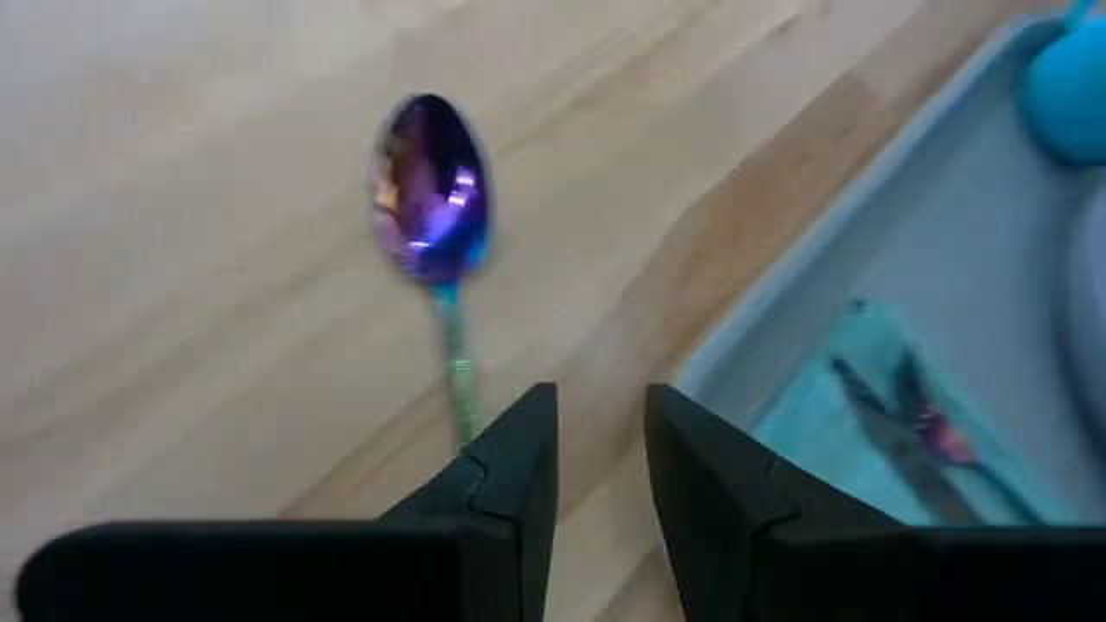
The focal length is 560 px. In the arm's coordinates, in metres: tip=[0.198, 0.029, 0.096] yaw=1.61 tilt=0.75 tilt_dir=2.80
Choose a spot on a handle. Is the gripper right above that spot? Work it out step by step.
Handle: pixel (458, 361)
Where the gripper would land: (494, 456)
Error right in the image ≈ -0.016 m
Error up in the image ≈ 0.033 m
Image right, in the arm's axes = (cos(yaw), sin(yaw)) = (cos(1.61), sin(1.61)) = (-0.039, 0.999)
Image up, in the arm's axes = (-sin(yaw), cos(yaw)) = (-0.999, -0.039)
Move = error right × image right + error up × image up = -0.016 × (-0.039, 0.999) + 0.033 × (-0.999, -0.039) = (-0.032, -0.017) m
Goal = tip + move = (0.198, 0.029) + (-0.032, -0.017) = (0.166, 0.012) m
Length of the move = √((-0.032)² + (-0.017)²) = 0.036 m
Lined up (within 0.02 m)? 0.036 ≥ 0.02, so no
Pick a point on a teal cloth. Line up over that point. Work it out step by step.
Teal cloth: pixel (813, 432)
Where the gripper would land: (494, 456)
Error right in the image ≈ 0.132 m
Error up in the image ≈ 0.012 m
Image right, in the arm's axes = (cos(yaw), sin(yaw)) = (cos(1.61), sin(1.61)) = (-0.039, 0.999)
Image up, in the arm's axes = (-sin(yaw), cos(yaw)) = (-0.999, -0.039)
Move = error right × image right + error up × image up = 0.132 × (-0.039, 0.999) + 0.012 × (-0.999, -0.039) = (-0.017, 0.131) m
Goal = tip + move = (0.198, 0.029) + (-0.017, 0.131) = (0.181, 0.160) m
Length of the move = √((-0.017)² + 0.131²) = 0.132 m
Lined up before the move (within 0.02 m)? 0.132 ≥ 0.02, so no
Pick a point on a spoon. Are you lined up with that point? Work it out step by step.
Spoon: pixel (432, 189)
Where the gripper would land: (494, 456)
Error right in the image ≈ -0.032 m
Error up in the image ≈ 0.088 m
Image right, in the arm's axes = (cos(yaw), sin(yaw)) = (cos(1.61), sin(1.61)) = (-0.039, 0.999)
Image up, in the arm's axes = (-sin(yaw), cos(yaw)) = (-0.999, -0.039)
Move = error right × image right + error up × image up = -0.032 × (-0.039, 0.999) + 0.088 × (-0.999, -0.039) = (-0.087, -0.035) m
Goal = tip + move = (0.198, 0.029) + (-0.087, -0.035) = (0.111, -0.006) m
Length of the move = √((-0.087)² + (-0.035)²) = 0.094 m
Lined up (within 0.02 m)? 0.094 ≥ 0.02, so no
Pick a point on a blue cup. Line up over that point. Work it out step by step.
Blue cup: pixel (1065, 76)
Where the gripper would land: (494, 456)
Error right in the image ≈ 0.316 m
Error up in the image ≈ 0.219 m
Image right, in the arm's axes = (cos(yaw), sin(yaw)) = (cos(1.61), sin(1.61)) = (-0.039, 0.999)
Image up, in the arm's axes = (-sin(yaw), cos(yaw)) = (-0.999, -0.039)
Move = error right × image right + error up × image up = 0.316 × (-0.039, 0.999) + 0.219 × (-0.999, -0.039) = (-0.231, 0.307) m
Goal = tip + move = (0.198, 0.029) + (-0.231, 0.307) = (-0.033, 0.336) m
Length of the move = √((-0.231)² + 0.307²) = 0.384 m
Lined up before the move (within 0.02 m)? 0.384 ≥ 0.02, so no
